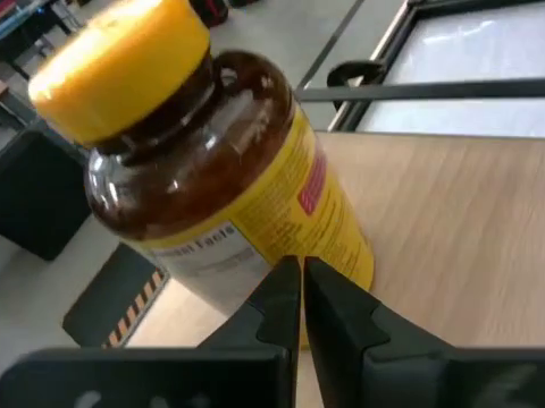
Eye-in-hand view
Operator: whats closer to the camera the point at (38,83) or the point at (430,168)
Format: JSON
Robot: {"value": "point at (38,83)"}
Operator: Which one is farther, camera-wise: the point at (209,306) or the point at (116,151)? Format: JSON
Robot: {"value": "point at (209,306)"}
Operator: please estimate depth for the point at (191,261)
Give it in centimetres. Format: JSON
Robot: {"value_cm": 10.9}
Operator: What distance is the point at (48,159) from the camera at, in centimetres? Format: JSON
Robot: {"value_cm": 228.1}
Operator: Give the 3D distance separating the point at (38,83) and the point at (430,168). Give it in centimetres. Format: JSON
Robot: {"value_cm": 17.1}
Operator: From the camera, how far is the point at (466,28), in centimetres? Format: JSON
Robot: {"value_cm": 47.0}
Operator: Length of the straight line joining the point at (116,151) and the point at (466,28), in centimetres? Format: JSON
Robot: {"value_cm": 51.5}
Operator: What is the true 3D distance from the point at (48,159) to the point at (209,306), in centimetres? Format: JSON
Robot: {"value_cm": 251.8}
